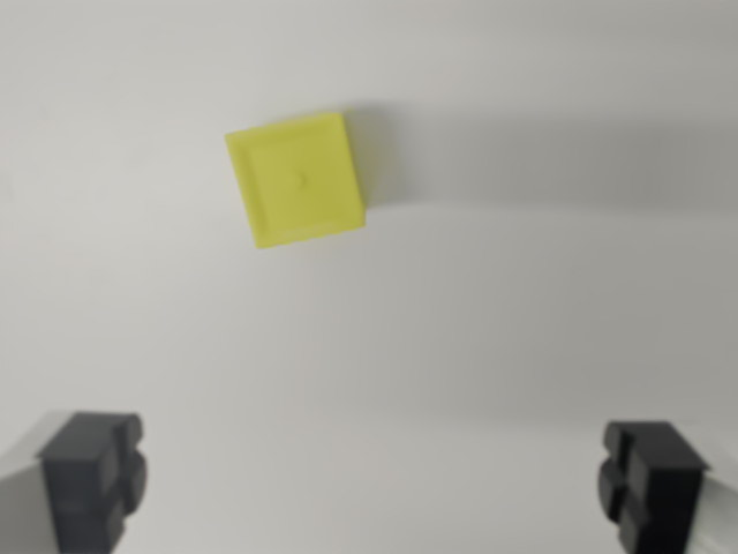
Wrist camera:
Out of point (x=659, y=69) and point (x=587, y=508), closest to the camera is point (x=659, y=69).
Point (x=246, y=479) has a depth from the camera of 371mm.
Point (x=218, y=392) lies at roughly 356mm from the camera.
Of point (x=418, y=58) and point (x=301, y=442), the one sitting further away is point (x=301, y=442).
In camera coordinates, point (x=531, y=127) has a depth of 316mm.
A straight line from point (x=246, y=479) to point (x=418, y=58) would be 272mm long.
